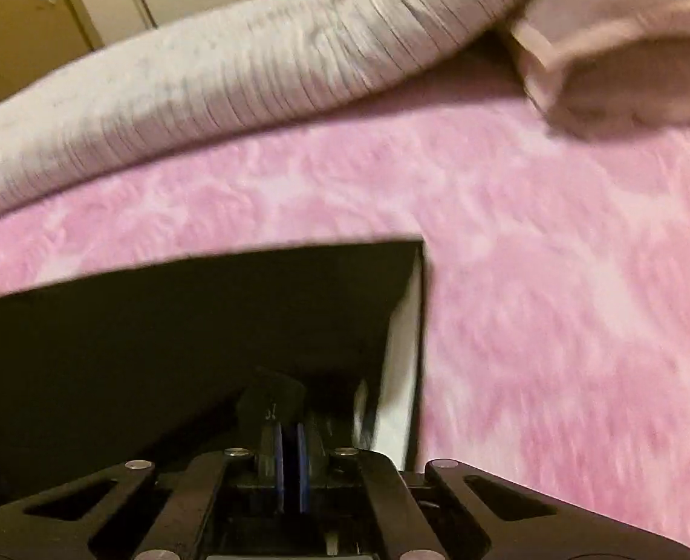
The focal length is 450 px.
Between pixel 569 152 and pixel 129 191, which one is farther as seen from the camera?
pixel 129 191

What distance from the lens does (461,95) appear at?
456 mm

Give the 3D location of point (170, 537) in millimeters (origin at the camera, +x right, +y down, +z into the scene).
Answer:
(-25, 39, 57)

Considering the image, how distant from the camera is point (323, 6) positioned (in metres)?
0.491

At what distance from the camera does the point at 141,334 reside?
31.1cm

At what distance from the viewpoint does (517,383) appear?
0.224m

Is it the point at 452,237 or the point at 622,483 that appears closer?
the point at 622,483

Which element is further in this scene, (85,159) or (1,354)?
(85,159)

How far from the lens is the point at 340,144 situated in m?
0.440

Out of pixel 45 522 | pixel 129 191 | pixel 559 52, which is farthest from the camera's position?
pixel 129 191

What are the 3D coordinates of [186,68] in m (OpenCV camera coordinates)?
(-0.182, -0.264, 0.489)

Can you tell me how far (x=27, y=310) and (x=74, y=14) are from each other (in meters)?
1.861

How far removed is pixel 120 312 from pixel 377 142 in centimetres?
28.0

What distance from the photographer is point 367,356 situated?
258 millimetres

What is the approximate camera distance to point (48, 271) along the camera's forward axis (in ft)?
1.407

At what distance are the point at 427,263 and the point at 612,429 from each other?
0.528 ft

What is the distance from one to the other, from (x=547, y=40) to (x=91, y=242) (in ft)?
1.687

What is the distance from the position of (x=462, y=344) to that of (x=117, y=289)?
0.282 m

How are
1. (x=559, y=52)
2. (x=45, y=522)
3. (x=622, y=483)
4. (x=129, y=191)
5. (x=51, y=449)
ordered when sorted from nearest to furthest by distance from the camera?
(x=45, y=522) < (x=622, y=483) < (x=51, y=449) < (x=559, y=52) < (x=129, y=191)

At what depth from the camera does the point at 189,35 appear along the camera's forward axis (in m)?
0.563

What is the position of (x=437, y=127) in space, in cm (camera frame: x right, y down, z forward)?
(9.3, -14.8, 42.1)

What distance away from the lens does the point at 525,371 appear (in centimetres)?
22.8

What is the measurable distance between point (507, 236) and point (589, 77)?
0.738ft
